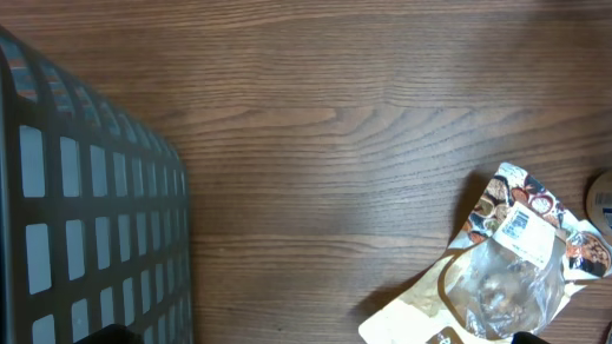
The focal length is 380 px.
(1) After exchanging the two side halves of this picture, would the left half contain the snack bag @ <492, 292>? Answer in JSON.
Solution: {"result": "yes"}
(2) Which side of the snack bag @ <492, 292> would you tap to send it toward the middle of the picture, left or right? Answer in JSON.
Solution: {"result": "right"}
